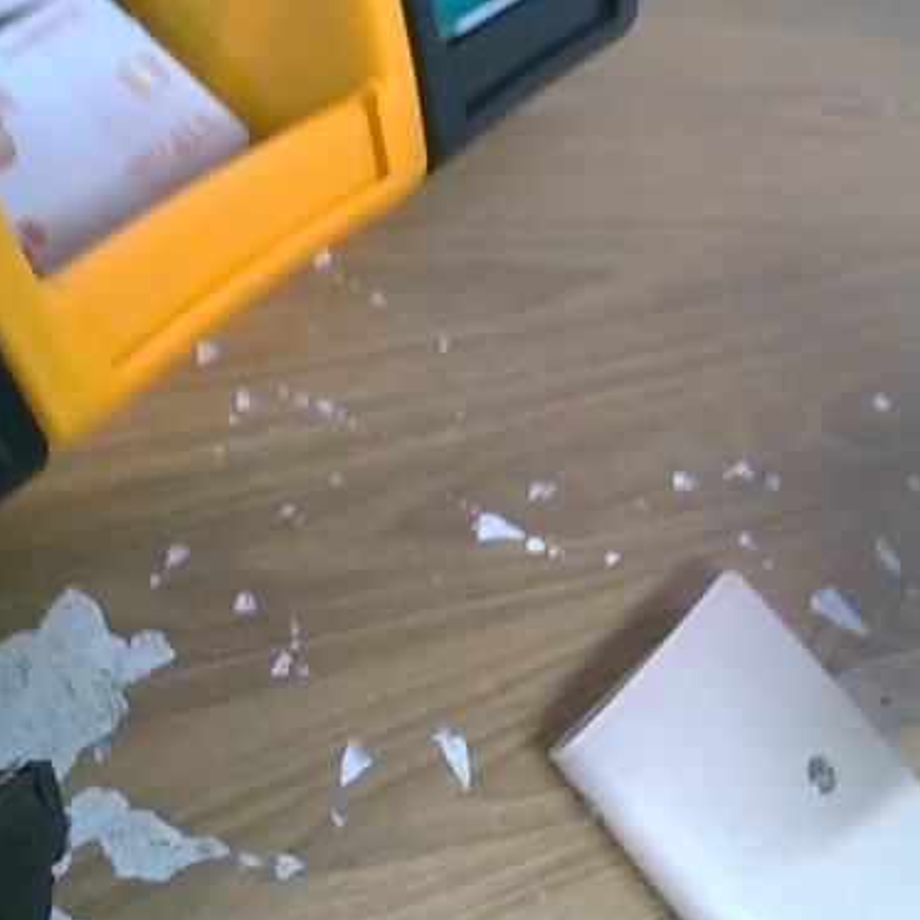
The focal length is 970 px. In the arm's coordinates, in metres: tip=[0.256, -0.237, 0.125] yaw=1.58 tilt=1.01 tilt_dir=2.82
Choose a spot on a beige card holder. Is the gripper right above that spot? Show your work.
Beige card holder: pixel (760, 802)
Spot straight below the gripper: (237, 909)
Error right in the picture ≈ 0.122 m
Error up in the picture ≈ 0.027 m
Picture right, in the arm's axes = (cos(yaw), sin(yaw)) = (cos(1.58), sin(1.58)) = (-0.009, 1.000)
Picture up, in the arm's axes = (-sin(yaw), cos(yaw)) = (-1.000, -0.009)
Move = error right * picture right + error up * picture up = 0.122 * (-0.009, 1.000) + 0.027 * (-1.000, -0.009) = (-0.028, 0.122) m
New position = tip + move = (0.256, -0.237) + (-0.028, 0.122) = (0.228, -0.115) m
Distance to move = sqrt((-0.028)^2 + 0.122^2) = 0.125 m
Lined up (within 0.02 m)? 0.125 >= 0.02, so no
